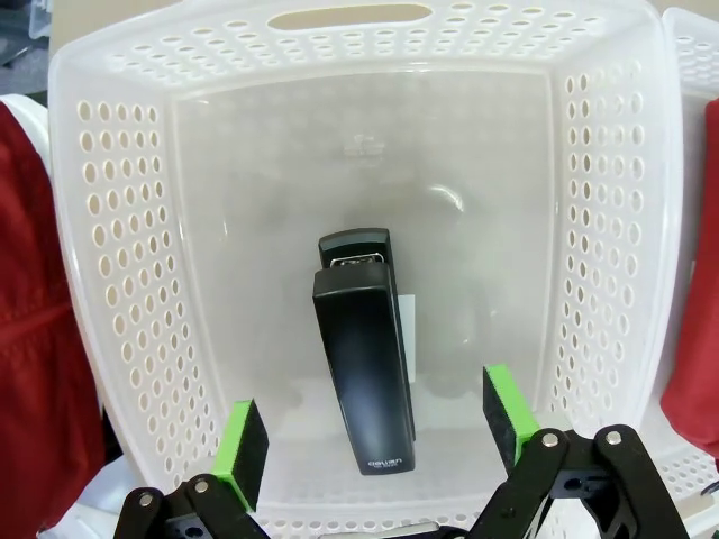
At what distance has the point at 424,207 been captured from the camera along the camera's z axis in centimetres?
17.8

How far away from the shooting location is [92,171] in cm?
12.3

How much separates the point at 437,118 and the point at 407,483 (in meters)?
0.199

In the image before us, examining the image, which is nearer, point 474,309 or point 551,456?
point 551,456

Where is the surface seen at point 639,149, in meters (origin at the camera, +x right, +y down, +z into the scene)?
(0.103, -0.046, 0.115)

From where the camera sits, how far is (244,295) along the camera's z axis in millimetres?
188

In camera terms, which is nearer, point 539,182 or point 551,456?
point 551,456

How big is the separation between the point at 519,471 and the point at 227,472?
0.073 meters

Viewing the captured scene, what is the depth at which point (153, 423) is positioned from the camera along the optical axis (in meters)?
0.158

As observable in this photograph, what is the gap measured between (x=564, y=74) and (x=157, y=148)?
18.7 cm

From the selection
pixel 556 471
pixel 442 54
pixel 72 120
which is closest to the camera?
pixel 556 471

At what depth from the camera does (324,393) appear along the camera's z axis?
202mm

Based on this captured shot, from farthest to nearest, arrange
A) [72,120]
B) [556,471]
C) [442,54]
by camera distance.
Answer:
[442,54] > [72,120] > [556,471]

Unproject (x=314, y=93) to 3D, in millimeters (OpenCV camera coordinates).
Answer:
(-16, -80, 164)

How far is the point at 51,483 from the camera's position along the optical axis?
0.212 m

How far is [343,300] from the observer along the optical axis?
130 millimetres

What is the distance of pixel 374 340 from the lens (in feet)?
0.445

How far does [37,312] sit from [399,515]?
260 millimetres

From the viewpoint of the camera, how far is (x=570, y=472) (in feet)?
0.269

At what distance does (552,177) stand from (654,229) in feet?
0.223

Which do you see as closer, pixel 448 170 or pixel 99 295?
pixel 99 295

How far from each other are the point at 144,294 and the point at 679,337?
294 millimetres

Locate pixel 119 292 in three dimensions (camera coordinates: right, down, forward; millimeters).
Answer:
(-91, 5, 141)
